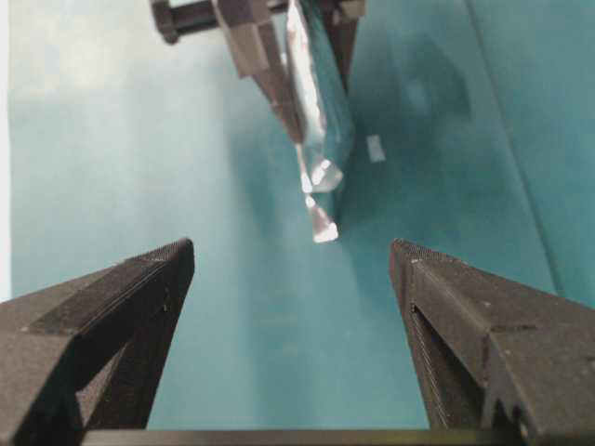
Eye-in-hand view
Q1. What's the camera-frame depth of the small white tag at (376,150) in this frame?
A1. ~39.4 centimetres

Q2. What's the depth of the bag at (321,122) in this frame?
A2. ~26.9 centimetres

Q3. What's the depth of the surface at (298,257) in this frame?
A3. ~37.4 centimetres

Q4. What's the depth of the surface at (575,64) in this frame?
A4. ~40.6 centimetres

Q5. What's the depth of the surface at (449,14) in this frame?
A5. ~42.3 centimetres

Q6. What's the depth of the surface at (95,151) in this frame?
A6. ~40.5 centimetres

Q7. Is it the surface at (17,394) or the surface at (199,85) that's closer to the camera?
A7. The surface at (17,394)

